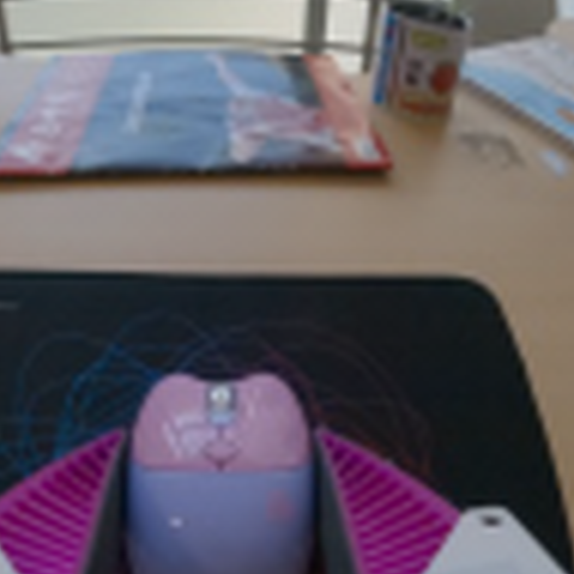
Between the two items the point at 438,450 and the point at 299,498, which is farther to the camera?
the point at 438,450

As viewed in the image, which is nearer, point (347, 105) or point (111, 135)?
point (111, 135)

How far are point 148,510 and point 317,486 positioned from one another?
4.6cm

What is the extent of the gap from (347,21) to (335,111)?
146.4 centimetres

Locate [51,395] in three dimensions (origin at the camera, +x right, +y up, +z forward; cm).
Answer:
(-10.1, -4.9, 21.0)

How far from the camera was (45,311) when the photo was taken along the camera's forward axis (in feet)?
0.791

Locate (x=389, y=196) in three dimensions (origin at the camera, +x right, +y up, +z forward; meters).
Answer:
(0.067, 0.057, 0.332)

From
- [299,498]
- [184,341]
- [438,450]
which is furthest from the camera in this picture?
[184,341]

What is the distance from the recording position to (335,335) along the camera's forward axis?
0.819ft

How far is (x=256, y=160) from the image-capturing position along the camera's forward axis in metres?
0.338

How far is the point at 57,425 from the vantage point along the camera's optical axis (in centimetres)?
20.1

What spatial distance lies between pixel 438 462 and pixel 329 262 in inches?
4.87

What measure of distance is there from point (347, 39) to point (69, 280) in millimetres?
1685

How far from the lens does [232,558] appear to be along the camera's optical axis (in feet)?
0.394

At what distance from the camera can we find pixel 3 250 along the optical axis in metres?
0.268

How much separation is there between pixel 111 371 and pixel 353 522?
14.6 centimetres

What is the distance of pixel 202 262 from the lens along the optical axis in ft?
0.909

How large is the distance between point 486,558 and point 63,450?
0.549 ft

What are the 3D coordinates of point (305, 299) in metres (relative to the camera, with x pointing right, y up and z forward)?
(0.009, -0.006, 0.264)

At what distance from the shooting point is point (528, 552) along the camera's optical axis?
0.087 metres

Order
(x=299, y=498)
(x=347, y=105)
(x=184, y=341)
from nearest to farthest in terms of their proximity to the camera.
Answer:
(x=299, y=498) < (x=184, y=341) < (x=347, y=105)

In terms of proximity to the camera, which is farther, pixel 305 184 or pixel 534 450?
pixel 305 184

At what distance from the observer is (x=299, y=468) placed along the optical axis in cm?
13.7
